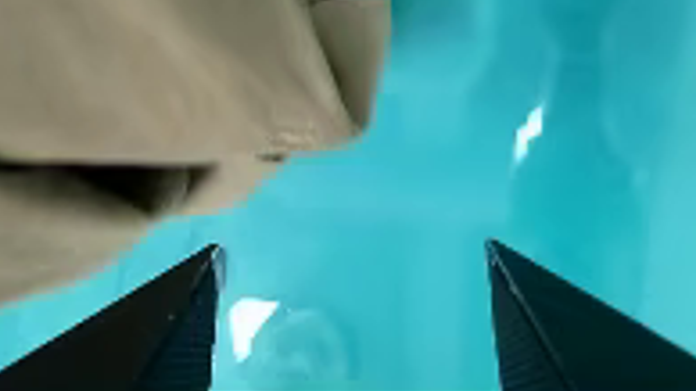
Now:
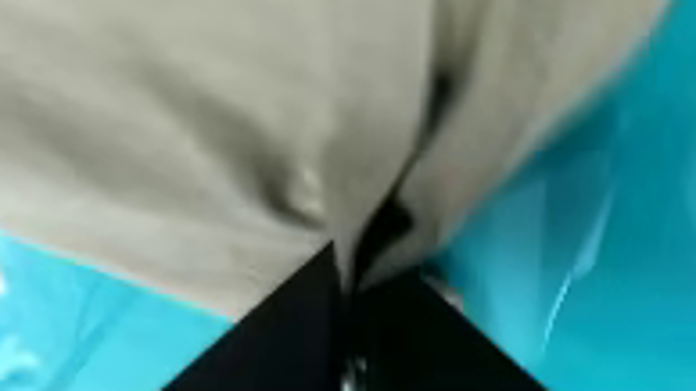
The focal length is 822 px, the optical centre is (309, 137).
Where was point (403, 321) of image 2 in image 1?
on the gripper
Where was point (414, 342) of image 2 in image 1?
on the gripper
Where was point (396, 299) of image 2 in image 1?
on the gripper
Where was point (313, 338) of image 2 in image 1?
on the gripper
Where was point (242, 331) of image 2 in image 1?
on the gripper
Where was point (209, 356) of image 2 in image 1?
on the gripper
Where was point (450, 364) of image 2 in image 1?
on the gripper
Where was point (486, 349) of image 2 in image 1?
on the gripper
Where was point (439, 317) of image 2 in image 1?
on the gripper
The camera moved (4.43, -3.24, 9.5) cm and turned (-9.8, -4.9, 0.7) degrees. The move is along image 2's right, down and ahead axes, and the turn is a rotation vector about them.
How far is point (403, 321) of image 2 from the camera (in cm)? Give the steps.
In image 1: it moves with the camera, so can't triangulate
Depth by eye ≈ 12.7 cm
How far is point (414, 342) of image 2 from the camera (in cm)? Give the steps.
In image 1: it moves with the camera, so can't triangulate
Depth by eye ≈ 11.9 cm
